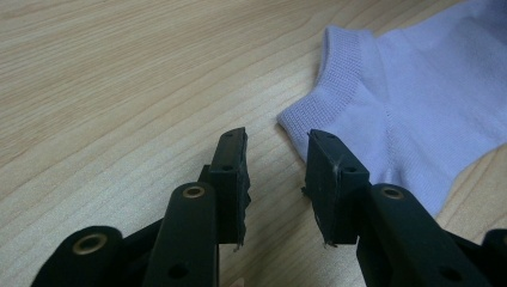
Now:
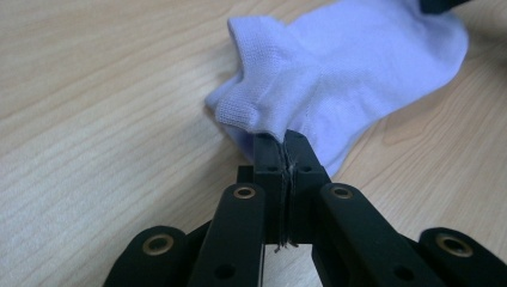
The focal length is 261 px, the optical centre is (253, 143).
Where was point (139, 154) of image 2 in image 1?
hidden
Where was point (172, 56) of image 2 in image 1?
[252, 72]
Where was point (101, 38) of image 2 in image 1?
[183, 57]
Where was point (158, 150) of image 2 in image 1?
hidden
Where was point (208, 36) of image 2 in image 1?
[288, 49]
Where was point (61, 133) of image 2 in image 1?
[147, 152]
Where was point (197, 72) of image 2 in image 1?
[278, 87]
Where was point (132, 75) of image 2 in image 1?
[212, 93]
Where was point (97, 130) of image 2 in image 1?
[179, 150]
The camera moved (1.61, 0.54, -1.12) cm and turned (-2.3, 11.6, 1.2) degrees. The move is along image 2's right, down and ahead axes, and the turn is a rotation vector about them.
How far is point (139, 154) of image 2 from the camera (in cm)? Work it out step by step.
Same point in image 1: hidden, so can't triangulate
Estimated depth: about 11.8 cm
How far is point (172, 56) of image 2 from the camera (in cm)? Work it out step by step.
Same point in image 1: (252, 72)
Lens distortion: small
Corrected for the turn = (252, 72) rotated by (2.3, -11.6, -1.2) degrees = (196, 59)
Disparity in x = 196 - 172 = 24 px
Pixels from centre = 196 - 253 = -57 px
Depth = (focal length * move right - pixels from centre * move ahead) / disparity = (261 * 1.61 - (-57) * (-1.12)) / 24 = (420.21 - 63.84) / 24 = 356.37 / 24 = 14.8 cm
